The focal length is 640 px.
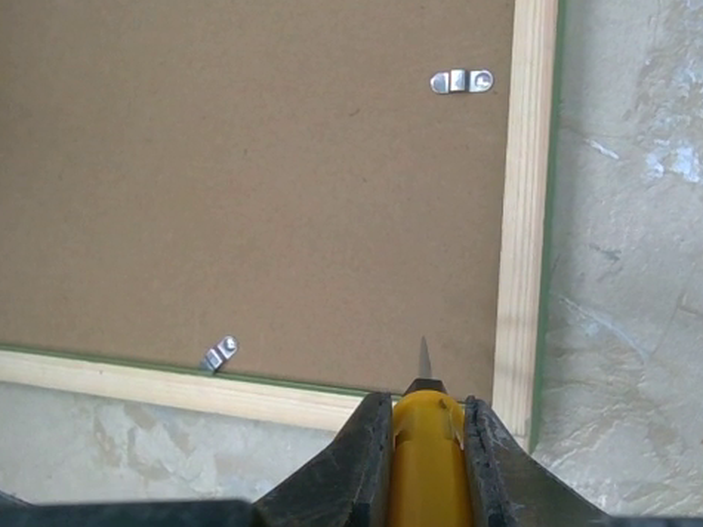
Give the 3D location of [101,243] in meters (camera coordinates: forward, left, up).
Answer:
(0.314, 0.113, 0.008)

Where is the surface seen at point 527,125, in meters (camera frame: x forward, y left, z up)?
(0.226, -0.063, 0.049)

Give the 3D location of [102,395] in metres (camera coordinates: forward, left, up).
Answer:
(0.311, 0.113, -0.062)

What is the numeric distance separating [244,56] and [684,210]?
7.29 inches

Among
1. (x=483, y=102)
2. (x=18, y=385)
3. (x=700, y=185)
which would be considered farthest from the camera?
(x=18, y=385)

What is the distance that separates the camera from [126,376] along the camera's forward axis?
30.4 centimetres

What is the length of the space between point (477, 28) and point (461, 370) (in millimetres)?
127

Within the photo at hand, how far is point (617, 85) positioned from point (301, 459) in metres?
0.197

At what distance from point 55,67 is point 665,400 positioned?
305 mm

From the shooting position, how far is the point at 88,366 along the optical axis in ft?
1.026

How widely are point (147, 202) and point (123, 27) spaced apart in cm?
7.9

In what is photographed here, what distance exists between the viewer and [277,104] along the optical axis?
273 millimetres

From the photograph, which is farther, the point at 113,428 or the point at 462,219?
the point at 113,428

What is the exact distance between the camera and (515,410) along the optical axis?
226 mm

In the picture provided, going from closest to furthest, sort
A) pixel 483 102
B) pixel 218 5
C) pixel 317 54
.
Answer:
pixel 483 102 < pixel 317 54 < pixel 218 5

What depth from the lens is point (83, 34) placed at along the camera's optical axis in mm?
318

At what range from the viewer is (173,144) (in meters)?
0.295

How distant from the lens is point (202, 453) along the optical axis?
0.302m

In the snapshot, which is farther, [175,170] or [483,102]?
[175,170]

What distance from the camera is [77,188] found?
31.9 centimetres

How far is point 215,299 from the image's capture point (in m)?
0.287

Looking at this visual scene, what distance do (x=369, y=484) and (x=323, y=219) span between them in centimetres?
18.2

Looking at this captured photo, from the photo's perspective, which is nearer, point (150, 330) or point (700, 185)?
point (700, 185)
